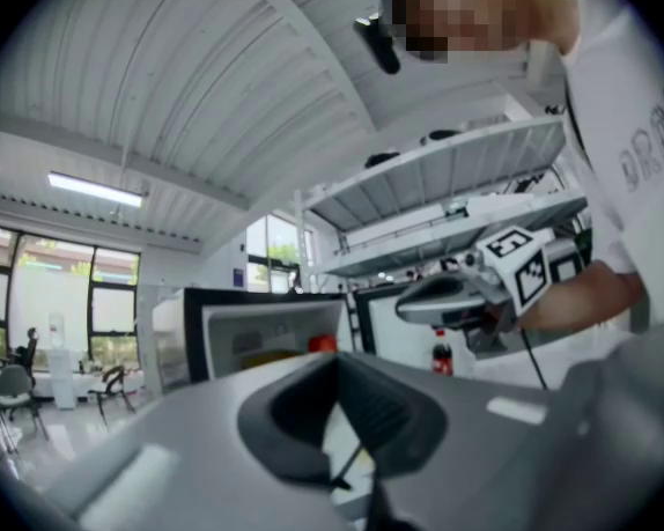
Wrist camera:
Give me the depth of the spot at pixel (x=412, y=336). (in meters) I'd estimate 0.478 meters.
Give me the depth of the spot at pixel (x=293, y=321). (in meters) I'd estimate 0.566 meters.
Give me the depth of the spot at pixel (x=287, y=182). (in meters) I'd estimate 2.060 meters.
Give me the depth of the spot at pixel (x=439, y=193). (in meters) I'd estimate 1.123 meters.
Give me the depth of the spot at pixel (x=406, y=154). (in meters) I'd estimate 0.767 meters.
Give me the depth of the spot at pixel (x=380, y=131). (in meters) I'd estimate 1.443 meters.
